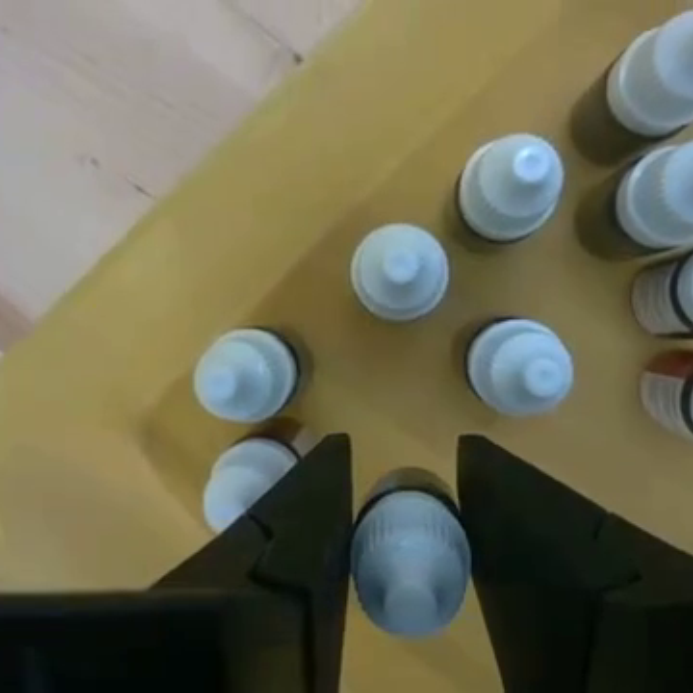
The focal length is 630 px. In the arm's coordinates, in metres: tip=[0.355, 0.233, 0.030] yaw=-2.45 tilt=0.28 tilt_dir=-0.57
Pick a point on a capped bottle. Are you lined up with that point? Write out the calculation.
Capped bottle: at (410, 551)
Where the gripper would land: (405, 455)
Offset right in the image ≈ 0.001 m
Offset up in the image ≈ -0.006 m
Image right, in the arm's axes = (cos(yaw), sin(yaw)) = (cos(-2.45), sin(-2.45)) = (-0.770, -0.638)
Image up, in the arm's axes = (-sin(yaw), cos(yaw)) = (0.638, -0.770)
Move = offset right * image right + offset up * image up = 0.001 * (-0.770, -0.638) + (-0.006) * (0.638, -0.770) = (-0.005, 0.004) m
Goal = tip + move = (0.355, 0.233) + (-0.005, 0.004) = (0.350, 0.237) m
Distance to move = sqrt((-0.005)^2 + 0.004^2) = 0.006 m
Lined up (within 0.02 m)? 0.006 < 0.02, so yes
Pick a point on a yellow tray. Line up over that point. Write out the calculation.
Yellow tray: at (112, 416)
Where the gripper would land: (405, 455)
Offset right in the image ≈ -0.072 m
Offset up in the image ≈ -0.003 m
Image right, in the arm's axes = (cos(yaw), sin(yaw)) = (cos(-2.45), sin(-2.45)) = (-0.770, -0.638)
Image up, in the arm's axes = (-sin(yaw), cos(yaw)) = (0.638, -0.770)
Move = offset right * image right + offset up * image up = -0.072 * (-0.770, -0.638) + (-0.003) * (0.638, -0.770) = (0.054, 0.048) m
Goal = tip + move = (0.355, 0.233) + (0.054, 0.048) = (0.409, 0.281) m
Distance to move = sqrt(0.054^2 + 0.048^2) = 0.072 m
Lined up before moving (within 0.02 m)? 0.072 >= 0.02, so no
